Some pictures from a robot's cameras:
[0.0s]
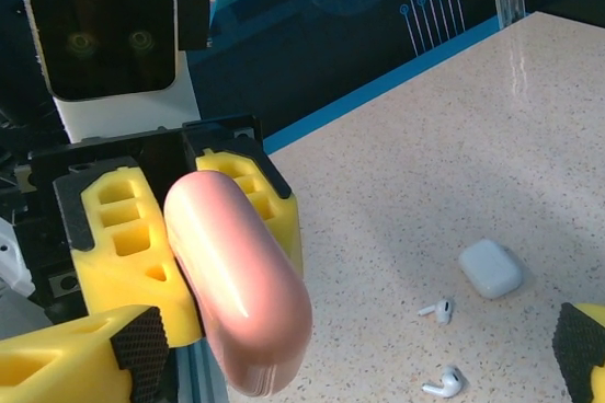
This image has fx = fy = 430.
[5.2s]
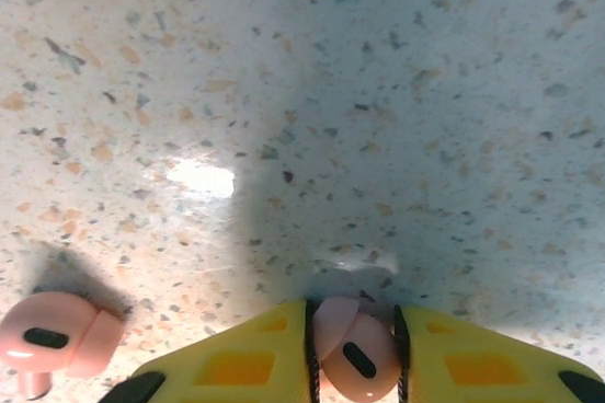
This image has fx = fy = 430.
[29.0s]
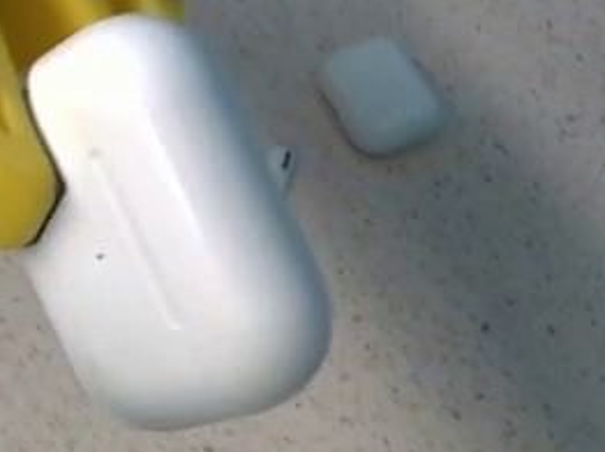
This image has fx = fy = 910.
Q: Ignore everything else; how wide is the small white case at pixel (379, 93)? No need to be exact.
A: I'd put it at 47 mm.
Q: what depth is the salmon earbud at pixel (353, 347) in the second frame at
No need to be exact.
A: That's 79 mm.
